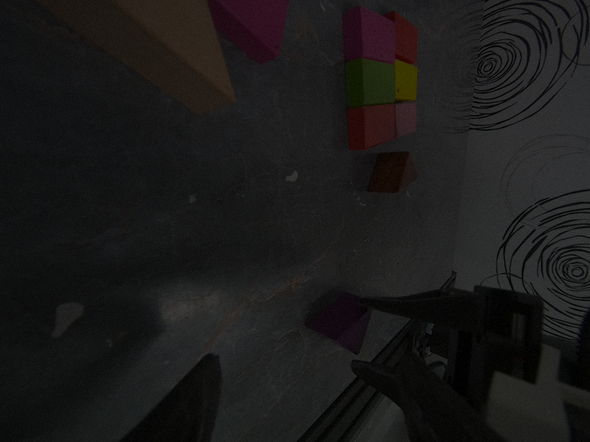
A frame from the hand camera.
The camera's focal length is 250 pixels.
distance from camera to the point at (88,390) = 91 mm
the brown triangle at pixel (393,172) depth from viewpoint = 223 mm
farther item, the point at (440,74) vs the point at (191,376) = the point at (440,74)
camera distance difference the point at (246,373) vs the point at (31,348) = 65 mm
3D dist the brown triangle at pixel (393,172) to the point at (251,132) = 146 mm
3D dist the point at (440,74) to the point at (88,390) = 487 mm
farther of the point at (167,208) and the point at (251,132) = the point at (251,132)
